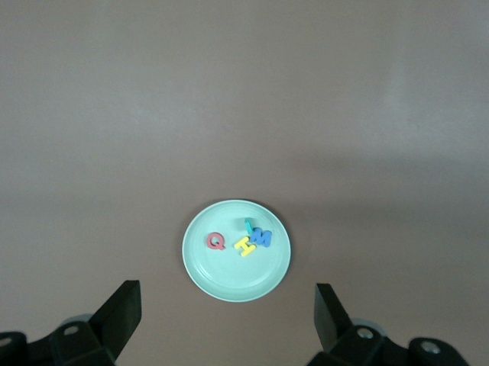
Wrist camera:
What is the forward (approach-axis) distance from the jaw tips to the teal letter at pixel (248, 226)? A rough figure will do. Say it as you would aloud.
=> fourteen inches
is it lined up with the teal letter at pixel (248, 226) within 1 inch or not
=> no
